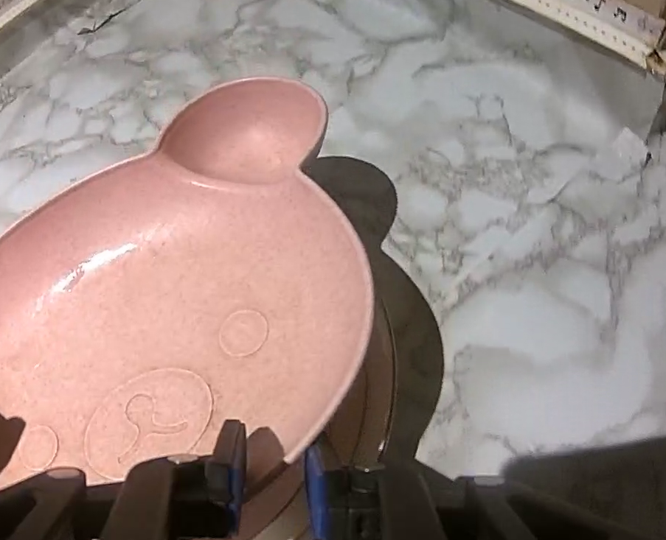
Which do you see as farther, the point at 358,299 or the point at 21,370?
the point at 21,370

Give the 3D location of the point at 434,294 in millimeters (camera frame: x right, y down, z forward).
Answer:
(48, 11, 259)

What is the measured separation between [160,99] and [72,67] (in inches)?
5.46

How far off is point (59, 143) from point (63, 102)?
2.14 inches

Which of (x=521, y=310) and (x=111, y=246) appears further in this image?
(x=521, y=310)

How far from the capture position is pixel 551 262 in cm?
25.5

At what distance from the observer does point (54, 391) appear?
18.5 cm

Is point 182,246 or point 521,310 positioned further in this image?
point 521,310

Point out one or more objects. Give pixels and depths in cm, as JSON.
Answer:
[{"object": "plate", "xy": [155, 311], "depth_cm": 19.7}]

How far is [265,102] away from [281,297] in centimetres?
8.3

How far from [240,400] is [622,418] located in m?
0.164

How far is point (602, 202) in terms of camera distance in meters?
0.266

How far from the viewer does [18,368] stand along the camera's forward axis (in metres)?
0.190

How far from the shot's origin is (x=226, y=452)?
113 mm

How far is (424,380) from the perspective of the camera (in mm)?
238

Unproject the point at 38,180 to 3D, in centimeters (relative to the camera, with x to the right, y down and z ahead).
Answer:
(-21.7, -7.0, 36.5)

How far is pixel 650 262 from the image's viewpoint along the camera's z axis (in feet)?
0.800

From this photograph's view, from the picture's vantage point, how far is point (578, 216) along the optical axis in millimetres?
265
